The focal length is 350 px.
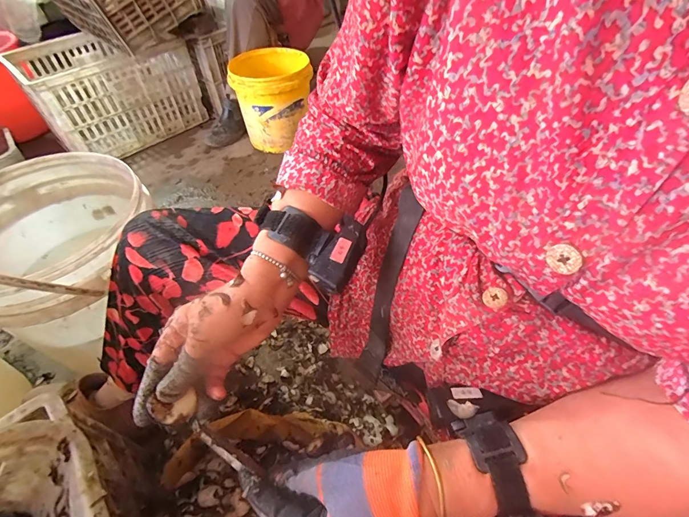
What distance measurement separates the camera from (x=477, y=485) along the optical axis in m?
0.233

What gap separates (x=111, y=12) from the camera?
1.006 metres

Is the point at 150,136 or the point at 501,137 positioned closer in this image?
the point at 501,137

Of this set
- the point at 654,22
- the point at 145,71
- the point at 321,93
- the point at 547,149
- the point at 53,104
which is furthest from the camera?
the point at 145,71

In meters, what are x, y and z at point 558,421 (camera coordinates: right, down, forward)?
(0.151, 0.116, 0.250)

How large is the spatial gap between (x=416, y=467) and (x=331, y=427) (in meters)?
0.381

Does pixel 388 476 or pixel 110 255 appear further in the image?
pixel 110 255

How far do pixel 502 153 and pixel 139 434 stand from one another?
0.825m

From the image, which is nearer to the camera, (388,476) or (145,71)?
(388,476)

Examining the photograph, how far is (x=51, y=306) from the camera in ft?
1.579

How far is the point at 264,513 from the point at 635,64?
1.113 ft

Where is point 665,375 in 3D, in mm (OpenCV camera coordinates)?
(224, 82, 245)

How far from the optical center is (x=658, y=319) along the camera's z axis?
0.580 ft

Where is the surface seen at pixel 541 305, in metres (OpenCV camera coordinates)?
(0.145, 0.035, 0.259)

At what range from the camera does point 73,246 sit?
0.739m

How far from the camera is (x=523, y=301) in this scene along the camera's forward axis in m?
0.261

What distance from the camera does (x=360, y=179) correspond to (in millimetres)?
346

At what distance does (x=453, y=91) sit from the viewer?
18.7cm

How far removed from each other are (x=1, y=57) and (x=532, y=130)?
177.5 centimetres

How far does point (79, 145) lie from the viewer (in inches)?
48.82

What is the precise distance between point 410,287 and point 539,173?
0.535 feet

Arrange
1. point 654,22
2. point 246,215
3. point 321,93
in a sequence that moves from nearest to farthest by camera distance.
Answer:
point 654,22
point 321,93
point 246,215

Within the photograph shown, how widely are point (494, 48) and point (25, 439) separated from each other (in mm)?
498
